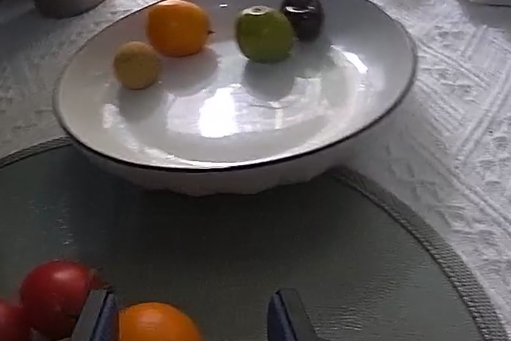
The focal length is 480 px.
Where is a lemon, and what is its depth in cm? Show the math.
Pixel: (138, 63)
Edge pixels: (137, 42), (137, 90)
Apparent span = 90 - 42 = 48 px
Real span ≈ 2.6 cm
Depth = focal length × real span / apparent span = 480 × 2.6 / 48 = 26.0 cm
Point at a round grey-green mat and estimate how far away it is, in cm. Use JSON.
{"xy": [354, 260], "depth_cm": 16.5}
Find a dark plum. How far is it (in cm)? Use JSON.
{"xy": [302, 12], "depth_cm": 24.7}
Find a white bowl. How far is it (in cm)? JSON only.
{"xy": [122, 128], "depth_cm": 23.5}
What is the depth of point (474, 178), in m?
0.18
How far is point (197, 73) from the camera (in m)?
0.26
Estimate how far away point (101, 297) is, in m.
0.11
